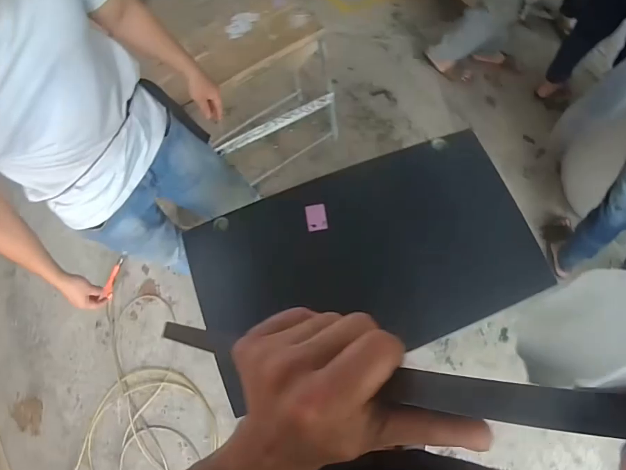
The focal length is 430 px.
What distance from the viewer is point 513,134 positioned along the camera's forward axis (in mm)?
1591

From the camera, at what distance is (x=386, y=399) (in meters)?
0.20

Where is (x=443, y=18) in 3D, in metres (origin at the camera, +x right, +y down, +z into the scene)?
(0.611, -1.104, 1.880)

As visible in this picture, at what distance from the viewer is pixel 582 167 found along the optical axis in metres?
1.35

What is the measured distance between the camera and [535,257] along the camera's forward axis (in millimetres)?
815

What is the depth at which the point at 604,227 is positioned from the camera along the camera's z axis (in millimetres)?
1023

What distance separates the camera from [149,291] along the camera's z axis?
1.56m

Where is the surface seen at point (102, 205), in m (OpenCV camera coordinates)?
(-0.422, -0.066, 0.782)

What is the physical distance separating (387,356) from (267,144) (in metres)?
1.84

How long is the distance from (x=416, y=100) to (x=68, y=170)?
1456 mm

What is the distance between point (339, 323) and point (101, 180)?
2.309 feet

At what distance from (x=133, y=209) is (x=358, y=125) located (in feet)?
3.48

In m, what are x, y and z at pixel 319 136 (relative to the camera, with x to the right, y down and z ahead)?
(0.022, -0.392, 1.690)

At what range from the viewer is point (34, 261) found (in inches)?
29.38

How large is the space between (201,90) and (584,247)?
118.0cm

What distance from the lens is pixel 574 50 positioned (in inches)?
57.40

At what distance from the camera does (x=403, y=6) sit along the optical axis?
192.6 cm

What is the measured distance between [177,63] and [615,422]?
91.1 cm
